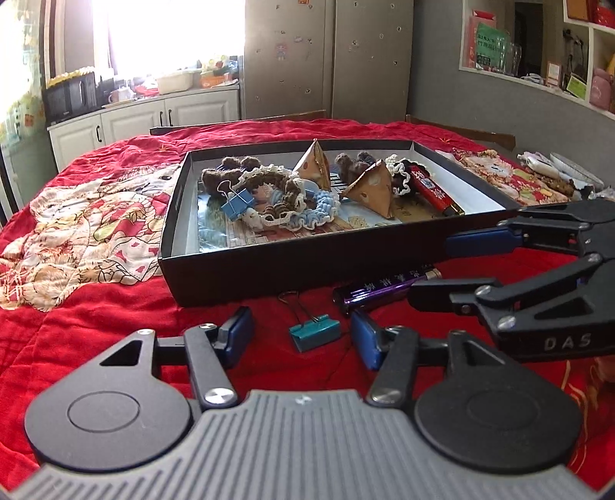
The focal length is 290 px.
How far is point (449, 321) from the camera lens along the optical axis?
16.4 centimetres

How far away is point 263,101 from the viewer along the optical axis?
1.26 m

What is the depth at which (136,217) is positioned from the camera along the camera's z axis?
26.0cm

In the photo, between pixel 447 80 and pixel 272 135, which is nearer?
pixel 272 135

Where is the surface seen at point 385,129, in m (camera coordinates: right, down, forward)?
(0.180, -0.257, 0.583)

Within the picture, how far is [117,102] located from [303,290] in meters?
1.87

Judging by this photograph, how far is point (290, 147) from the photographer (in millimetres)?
347

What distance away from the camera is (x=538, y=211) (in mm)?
149

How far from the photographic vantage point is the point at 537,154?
0.60 metres

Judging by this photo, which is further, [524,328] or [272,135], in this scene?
[272,135]

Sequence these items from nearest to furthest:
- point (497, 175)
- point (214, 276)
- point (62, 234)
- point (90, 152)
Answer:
point (214, 276) < point (62, 234) < point (497, 175) < point (90, 152)

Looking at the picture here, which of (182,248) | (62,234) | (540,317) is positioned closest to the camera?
(540,317)

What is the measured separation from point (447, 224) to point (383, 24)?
4.980 feet

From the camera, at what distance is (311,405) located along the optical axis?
0.179 ft

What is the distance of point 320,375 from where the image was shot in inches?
5.46

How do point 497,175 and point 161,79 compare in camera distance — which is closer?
point 497,175

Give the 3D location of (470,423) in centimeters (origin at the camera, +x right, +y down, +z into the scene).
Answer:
(3.5, 3.8, 4.4)

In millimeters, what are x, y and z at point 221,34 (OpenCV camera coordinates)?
(-600, -1511, 1588)

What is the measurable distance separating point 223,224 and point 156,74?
1981 millimetres

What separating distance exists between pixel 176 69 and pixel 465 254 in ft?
7.10

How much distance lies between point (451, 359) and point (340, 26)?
1.54 m

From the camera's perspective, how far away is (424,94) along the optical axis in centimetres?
134.2

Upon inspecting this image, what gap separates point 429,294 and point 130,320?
0.603ft
